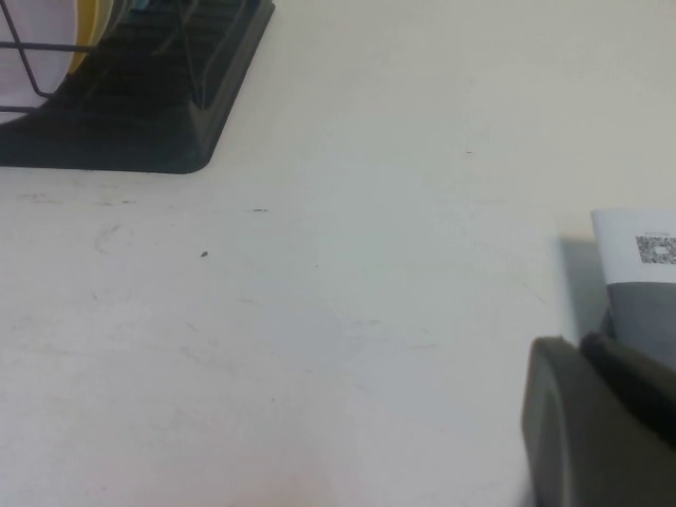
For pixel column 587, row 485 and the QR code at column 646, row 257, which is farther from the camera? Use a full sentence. Between pixel column 587, row 485 and the QR code at column 646, row 257, the object deeper in the scene is the QR code at column 646, row 257.
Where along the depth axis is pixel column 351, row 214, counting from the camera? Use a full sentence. Measured from the camera, pixel column 351, row 214 is 367 mm away.
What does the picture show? A scuffed pale tabletop with part of a black rack holding white and yellow items at the top left, and a grey and white object with a printed code beside dark gripper parts at the right.
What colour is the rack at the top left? The rack is black.
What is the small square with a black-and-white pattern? It is a QR code.
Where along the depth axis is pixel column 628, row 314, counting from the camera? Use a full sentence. The range from the camera to pixel column 628, row 314 is 278 mm.
